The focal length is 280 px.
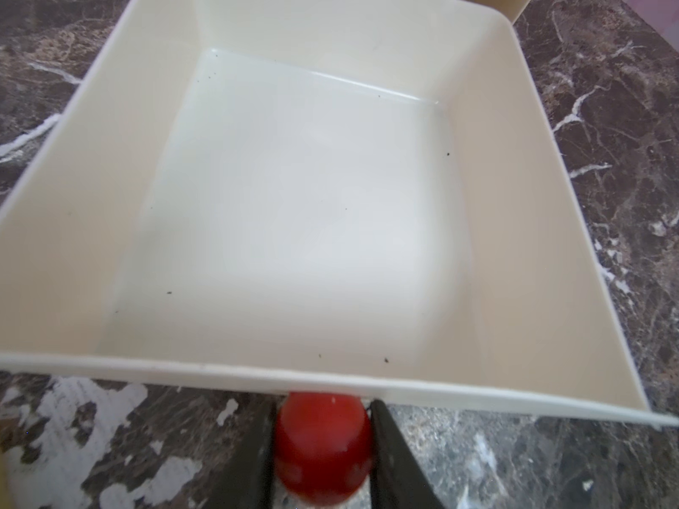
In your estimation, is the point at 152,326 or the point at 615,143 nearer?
the point at 152,326

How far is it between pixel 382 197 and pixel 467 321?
0.085 m

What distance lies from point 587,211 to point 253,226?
24.1 cm

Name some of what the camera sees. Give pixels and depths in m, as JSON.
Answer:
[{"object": "pulled-out drawer", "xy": [35, 272], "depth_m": 0.093}]

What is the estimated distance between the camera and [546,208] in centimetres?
14.6

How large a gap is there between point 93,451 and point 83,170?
0.361 feet

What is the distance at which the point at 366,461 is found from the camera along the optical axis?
7.7cm

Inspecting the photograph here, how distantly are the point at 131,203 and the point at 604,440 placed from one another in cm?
28.4

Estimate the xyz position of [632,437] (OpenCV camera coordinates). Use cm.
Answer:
(16.7, 9.8, 17.4)

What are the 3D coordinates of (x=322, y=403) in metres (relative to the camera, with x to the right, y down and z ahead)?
(-0.005, 0.039, 0.081)

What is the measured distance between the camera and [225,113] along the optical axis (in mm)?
179

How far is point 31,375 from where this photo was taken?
0.381ft

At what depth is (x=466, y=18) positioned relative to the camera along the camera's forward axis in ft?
0.604

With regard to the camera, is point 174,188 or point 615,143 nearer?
point 174,188

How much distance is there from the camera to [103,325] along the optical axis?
0.124 metres

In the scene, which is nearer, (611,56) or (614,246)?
(614,246)

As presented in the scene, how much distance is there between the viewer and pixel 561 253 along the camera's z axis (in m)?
0.137

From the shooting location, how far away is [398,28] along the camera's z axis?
0.615ft
